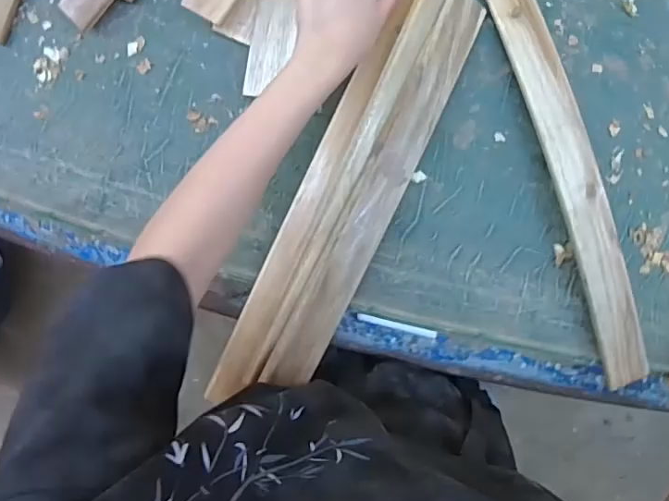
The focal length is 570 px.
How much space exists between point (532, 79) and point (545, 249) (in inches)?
6.31

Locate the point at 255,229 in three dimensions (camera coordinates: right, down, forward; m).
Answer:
(-0.072, -0.018, 0.517)

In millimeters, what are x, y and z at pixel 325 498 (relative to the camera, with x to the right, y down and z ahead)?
(-3, 102, 217)

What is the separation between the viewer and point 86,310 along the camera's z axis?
0.277 m

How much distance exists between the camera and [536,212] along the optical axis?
0.515 m

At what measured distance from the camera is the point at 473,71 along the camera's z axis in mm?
496

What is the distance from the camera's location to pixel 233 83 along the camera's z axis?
0.507 m

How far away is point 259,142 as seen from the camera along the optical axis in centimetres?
37.6

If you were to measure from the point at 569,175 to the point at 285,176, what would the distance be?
25.7cm

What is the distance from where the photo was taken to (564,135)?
46.9cm

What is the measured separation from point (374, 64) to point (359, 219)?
0.433 ft

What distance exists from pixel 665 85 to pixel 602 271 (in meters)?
0.203

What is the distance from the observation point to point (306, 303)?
46.2 cm

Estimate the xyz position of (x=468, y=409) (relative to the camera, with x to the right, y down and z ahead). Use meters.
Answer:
(0.120, 0.146, 0.491)

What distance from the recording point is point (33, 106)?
0.517 meters

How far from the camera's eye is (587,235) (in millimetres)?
475
